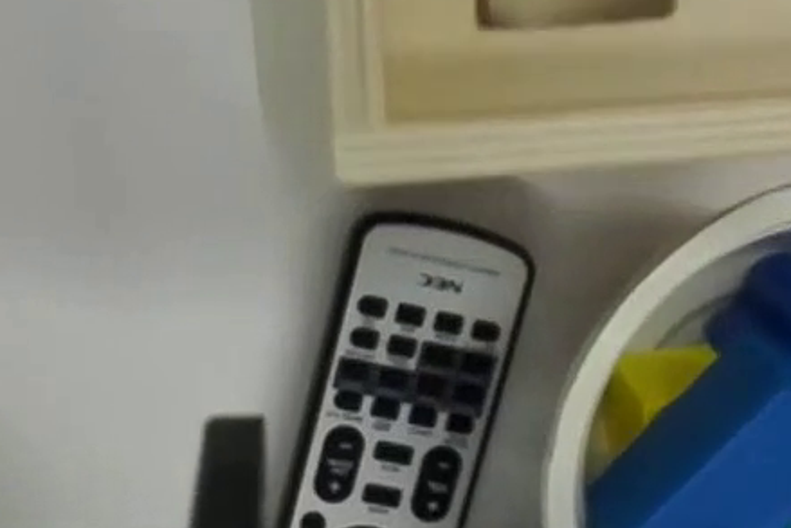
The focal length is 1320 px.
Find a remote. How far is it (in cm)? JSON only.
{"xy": [435, 276], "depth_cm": 34.3}
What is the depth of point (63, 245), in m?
0.352
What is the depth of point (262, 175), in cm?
35.3
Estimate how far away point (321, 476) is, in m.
0.355
